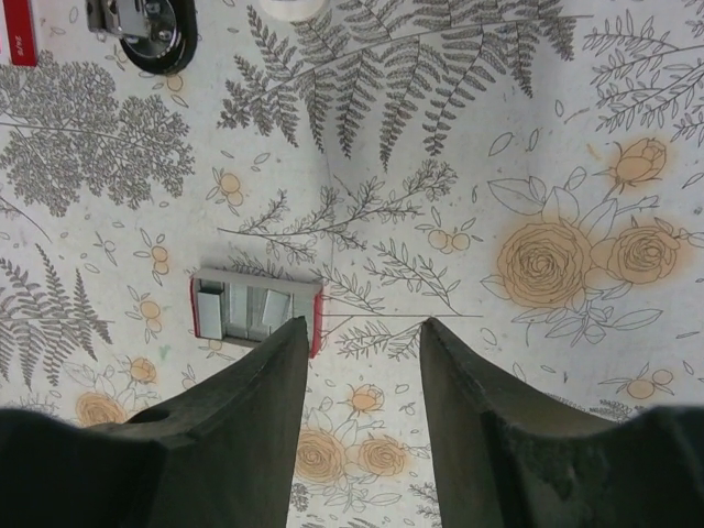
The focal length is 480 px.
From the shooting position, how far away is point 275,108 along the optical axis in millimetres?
219

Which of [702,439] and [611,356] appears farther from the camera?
[611,356]

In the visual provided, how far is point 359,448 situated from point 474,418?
216 millimetres

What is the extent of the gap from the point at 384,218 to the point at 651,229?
4.52 inches

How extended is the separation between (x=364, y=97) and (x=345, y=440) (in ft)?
0.609

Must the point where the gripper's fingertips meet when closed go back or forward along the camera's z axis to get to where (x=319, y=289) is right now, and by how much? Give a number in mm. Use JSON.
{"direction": "forward", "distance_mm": 90}

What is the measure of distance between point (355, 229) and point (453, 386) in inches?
5.75

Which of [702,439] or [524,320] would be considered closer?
[702,439]

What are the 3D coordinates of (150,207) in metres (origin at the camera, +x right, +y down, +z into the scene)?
(-0.106, -0.030, 0.253)

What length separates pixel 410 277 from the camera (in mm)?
230

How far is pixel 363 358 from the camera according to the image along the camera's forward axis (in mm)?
252

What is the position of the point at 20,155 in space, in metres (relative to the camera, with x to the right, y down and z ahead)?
(-0.181, -0.059, 0.263)

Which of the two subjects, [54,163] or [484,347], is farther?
[54,163]

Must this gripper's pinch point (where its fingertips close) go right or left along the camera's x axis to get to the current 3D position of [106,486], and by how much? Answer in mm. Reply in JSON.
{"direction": "left", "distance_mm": 26}

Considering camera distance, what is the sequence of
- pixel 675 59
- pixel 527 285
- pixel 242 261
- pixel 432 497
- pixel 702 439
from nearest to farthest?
pixel 702 439 < pixel 675 59 < pixel 527 285 < pixel 242 261 < pixel 432 497

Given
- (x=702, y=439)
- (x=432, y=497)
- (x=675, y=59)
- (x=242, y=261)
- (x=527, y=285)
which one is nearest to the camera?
(x=702, y=439)

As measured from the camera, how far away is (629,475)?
0.116 feet

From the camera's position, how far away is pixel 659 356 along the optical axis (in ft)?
0.696

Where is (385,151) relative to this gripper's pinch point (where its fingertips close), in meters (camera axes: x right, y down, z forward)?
(0.012, -0.070, 0.064)

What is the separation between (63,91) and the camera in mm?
244

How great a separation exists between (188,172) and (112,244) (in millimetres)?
68

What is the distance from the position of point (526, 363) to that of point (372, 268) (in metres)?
0.088

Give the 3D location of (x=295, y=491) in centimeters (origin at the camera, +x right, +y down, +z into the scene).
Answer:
(-3.5, 14.2, 29.5)

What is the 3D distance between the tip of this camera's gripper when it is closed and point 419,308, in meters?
0.090

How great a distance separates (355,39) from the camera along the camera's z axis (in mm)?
201

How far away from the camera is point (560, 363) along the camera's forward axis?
225 millimetres

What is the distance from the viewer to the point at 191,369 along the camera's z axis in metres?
0.283
